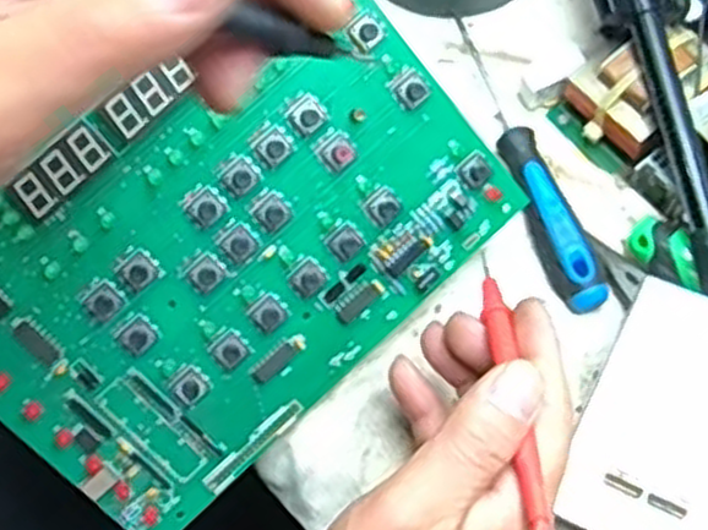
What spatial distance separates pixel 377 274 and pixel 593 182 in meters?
0.12

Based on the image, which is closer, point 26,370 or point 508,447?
point 508,447

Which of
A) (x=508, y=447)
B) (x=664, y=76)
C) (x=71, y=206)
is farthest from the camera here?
(x=664, y=76)

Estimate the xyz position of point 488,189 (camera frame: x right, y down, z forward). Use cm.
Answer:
(5.7, -3.2, 39.6)

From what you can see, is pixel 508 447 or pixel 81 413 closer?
pixel 508 447

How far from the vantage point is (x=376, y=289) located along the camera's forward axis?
15.39 inches

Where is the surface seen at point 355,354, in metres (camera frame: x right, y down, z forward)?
(0.001, 0.038, 0.394)

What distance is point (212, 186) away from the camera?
36.6 centimetres

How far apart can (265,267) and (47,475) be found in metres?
0.29

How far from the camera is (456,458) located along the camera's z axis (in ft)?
0.93

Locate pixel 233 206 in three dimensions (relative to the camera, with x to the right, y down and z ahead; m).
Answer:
(-0.048, -0.023, 0.369)

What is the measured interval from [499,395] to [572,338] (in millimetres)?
122

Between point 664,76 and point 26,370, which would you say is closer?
point 26,370

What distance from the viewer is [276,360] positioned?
15.20 inches

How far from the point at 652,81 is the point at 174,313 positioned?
0.23 metres

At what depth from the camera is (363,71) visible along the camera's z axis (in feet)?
1.22

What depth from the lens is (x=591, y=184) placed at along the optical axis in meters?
0.43

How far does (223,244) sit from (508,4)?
0.21 meters

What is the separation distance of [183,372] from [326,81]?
130 millimetres

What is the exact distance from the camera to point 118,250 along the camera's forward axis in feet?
1.19

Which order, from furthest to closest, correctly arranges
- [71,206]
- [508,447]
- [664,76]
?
[664,76] > [71,206] > [508,447]

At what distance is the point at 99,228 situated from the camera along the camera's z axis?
1.179 ft

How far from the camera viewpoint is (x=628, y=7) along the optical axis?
0.41 m
